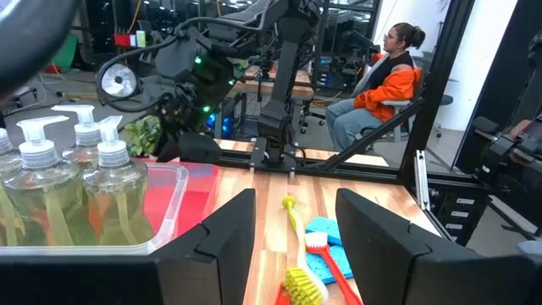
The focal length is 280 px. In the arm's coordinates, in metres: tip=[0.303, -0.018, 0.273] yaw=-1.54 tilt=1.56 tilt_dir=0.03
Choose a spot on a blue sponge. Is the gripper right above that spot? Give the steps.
Blue sponge: pixel (315, 261)
Going straight down, the gripper lands: below the picture
Offset right in the picture ≈ 0.069 m
Offset up in the picture ≈ 0.246 m
Picture right, in the arm's axes = (cos(yaw), sin(yaw)) = (cos(-1.54), sin(-1.54)) = (0.031, -1.000)
Picture up, in the arm's axes = (-sin(yaw), cos(yaw)) = (1.000, 0.031)
Move = offset right × picture right + offset up × picture up = 0.069 × (0.031, -1.000) + 0.246 × (1.000, 0.031) = (0.248, -0.061) m
New position = tip + move = (0.303, -0.018) + (0.248, -0.061) = (0.551, -0.079) m
Length of the move = √(0.248² + (-0.061)²) = 0.255 m
Lined up (within 0.02 m)? 0.255 ≥ 0.02, so no
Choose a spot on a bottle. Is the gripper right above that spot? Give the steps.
Bottle: pixel (115, 181)
Going straight down, the gripper lands: below the picture
Offset right in the picture ≈ -0.156 m
Offset up in the picture ≈ 0.135 m
Picture right, in the arm's axes = (cos(yaw), sin(yaw)) = (cos(-1.54), sin(-1.54)) = (0.031, -1.000)
Picture up, in the arm's axes = (-sin(yaw), cos(yaw)) = (1.000, 0.031)
Move = offset right × picture right + offset up × picture up = -0.156 × (0.031, -1.000) + 0.135 × (1.000, 0.031) = (0.130, 0.160) m
New position = tip + move = (0.303, -0.018) + (0.130, 0.160) = (0.433, 0.142) m
Length of the move = √(0.130² + 0.160²) = 0.206 m
Lined up (within 0.02 m)? 0.206 ≥ 0.02, so no
